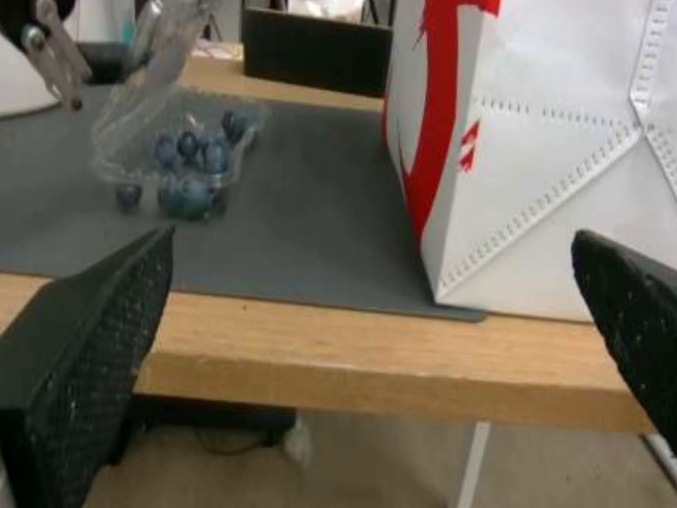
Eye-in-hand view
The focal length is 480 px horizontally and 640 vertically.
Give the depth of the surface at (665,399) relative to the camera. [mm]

Roughly 89 millimeters.

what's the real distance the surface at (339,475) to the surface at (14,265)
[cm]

They're about 103.4 centimeters apart.

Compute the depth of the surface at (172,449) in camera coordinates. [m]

I'd say 1.192 meters.

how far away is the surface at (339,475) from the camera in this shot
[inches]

47.3 inches.

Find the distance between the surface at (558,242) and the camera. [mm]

254 millimeters.

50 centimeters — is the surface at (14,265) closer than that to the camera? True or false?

True

